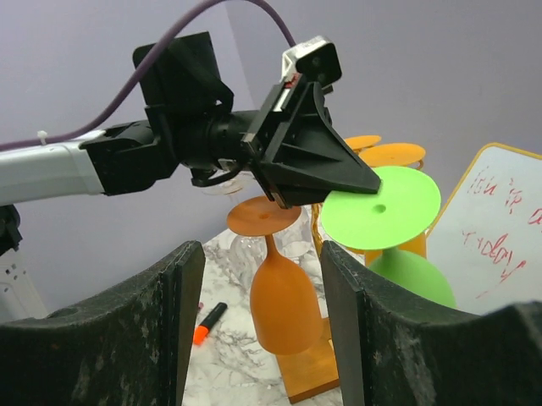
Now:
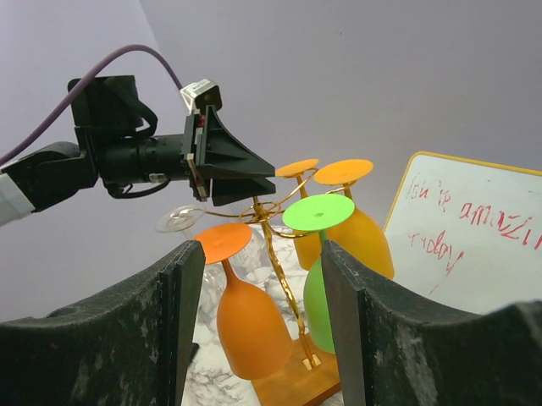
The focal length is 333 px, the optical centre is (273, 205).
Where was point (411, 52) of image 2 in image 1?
[507, 25]
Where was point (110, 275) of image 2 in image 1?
[153, 224]
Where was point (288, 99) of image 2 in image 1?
[353, 68]
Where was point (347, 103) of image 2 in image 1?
[418, 79]
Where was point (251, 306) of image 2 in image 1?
[286, 282]
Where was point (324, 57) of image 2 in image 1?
[402, 24]
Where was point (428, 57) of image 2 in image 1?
[529, 33]
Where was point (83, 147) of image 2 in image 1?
moved
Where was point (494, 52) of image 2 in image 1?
out of view
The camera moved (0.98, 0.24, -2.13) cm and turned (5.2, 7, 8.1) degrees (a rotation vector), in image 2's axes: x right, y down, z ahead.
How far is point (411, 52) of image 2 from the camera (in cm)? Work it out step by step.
In image 1: (507, 25)
Lens distortion: small
With the camera's turn undone = (507, 25) rotated by (-5.2, -7, -8.1) degrees = (420, 48)
Parallax in x = 420 - 411 = 9 px, too small to triangulate
Estimated depth ≈ 61.8 cm
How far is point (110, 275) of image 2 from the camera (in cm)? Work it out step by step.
In image 1: (153, 224)
Lens distortion: small
With the camera's turn undone = (153, 224) rotated by (-5.2, -7, -8.1) degrees = (109, 277)
Parallax in y = 277 - 275 = 2 px, too small to triangulate
Estimated depth ≈ 87.0 cm
